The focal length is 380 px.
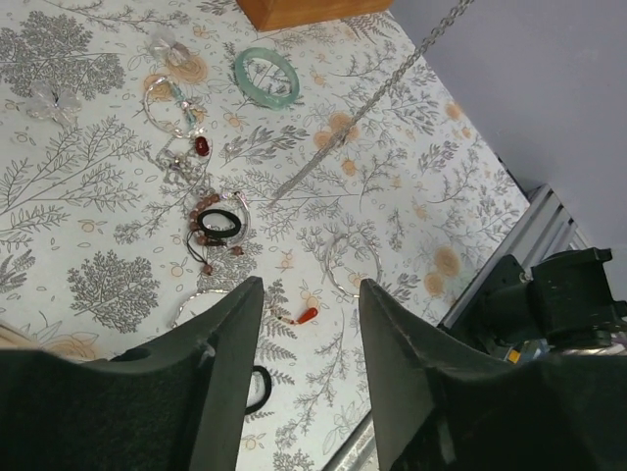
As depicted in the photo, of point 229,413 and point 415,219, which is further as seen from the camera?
point 415,219

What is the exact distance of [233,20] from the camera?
1.404 feet

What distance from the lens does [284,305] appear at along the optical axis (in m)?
0.338

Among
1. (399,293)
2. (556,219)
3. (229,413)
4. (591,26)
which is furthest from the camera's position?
(556,219)

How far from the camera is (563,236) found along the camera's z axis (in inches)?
23.89

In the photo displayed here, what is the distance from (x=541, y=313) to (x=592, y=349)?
0.049m

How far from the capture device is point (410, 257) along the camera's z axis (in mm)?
433

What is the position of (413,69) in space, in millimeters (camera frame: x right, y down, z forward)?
(148, -259, 571)

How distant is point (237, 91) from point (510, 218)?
421 millimetres

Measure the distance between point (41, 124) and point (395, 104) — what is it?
404 mm

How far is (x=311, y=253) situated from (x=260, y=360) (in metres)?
0.111

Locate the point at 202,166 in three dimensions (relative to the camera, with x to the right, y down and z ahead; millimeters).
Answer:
(-103, -68, 346)

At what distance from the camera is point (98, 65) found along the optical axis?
13.07 inches

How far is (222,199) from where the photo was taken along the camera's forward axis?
1.129ft

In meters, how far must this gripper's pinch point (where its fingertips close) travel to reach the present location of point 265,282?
0.193

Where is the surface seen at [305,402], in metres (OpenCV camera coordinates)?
(-0.009, 0.135, 0.317)

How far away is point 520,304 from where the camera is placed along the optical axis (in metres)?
0.397

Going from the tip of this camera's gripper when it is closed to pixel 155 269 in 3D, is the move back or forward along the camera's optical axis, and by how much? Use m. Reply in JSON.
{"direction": "forward", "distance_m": 0.147}

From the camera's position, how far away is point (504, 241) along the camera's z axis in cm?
52.9

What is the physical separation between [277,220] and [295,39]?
0.250 metres

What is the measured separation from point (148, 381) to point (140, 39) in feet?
1.319

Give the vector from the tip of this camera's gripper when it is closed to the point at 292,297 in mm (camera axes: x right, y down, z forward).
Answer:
(-17, 33, 195)

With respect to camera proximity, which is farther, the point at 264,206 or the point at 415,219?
the point at 415,219

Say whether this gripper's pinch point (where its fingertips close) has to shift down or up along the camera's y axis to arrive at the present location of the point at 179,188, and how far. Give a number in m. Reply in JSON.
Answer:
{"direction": "up", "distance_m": 0.064}

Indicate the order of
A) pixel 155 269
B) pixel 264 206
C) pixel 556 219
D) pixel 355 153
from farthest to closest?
pixel 556 219, pixel 355 153, pixel 264 206, pixel 155 269

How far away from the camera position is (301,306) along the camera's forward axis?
34.6 centimetres

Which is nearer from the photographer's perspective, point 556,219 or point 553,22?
point 553,22
